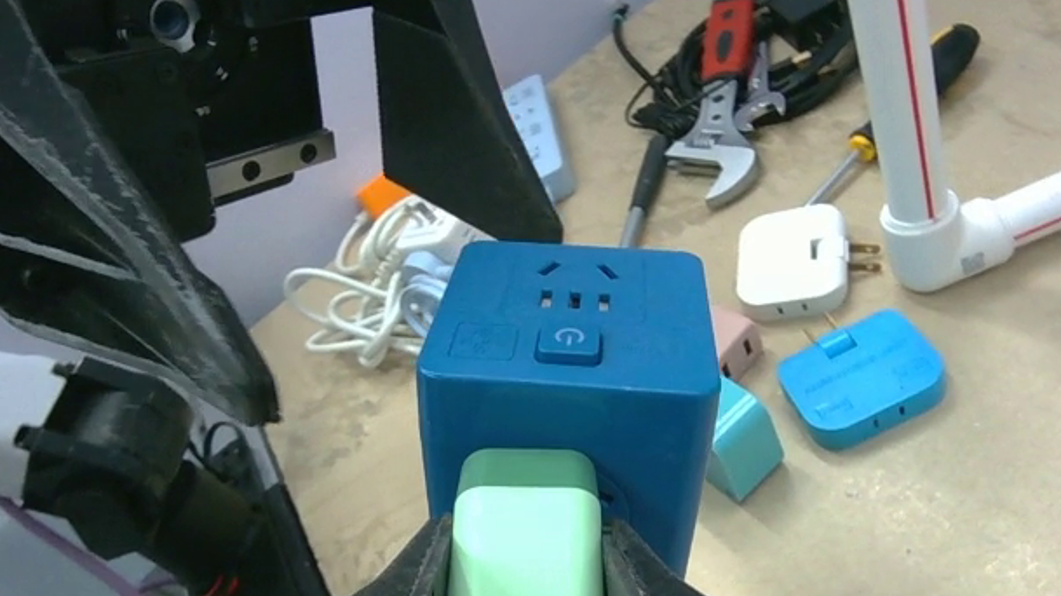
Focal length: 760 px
Query: Measuring each object's horizontal distance from the right edge of the image, which is closer, the white plug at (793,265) or the blue cube socket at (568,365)? Format: JSON
Result: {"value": "the white plug"}
Query: Would tapping the white plug from the left move it closer to the middle of the image? Format: JSON
Result: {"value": "no"}
